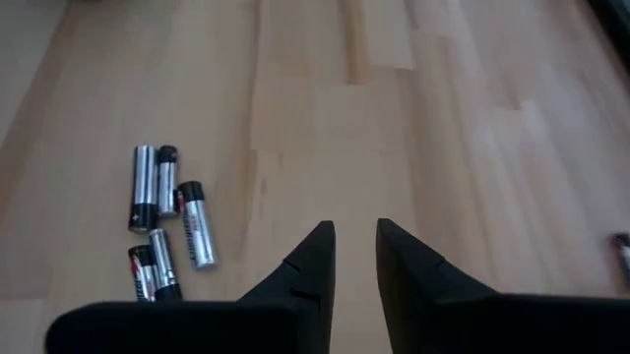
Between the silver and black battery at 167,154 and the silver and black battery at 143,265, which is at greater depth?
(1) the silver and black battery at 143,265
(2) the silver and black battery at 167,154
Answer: (2)
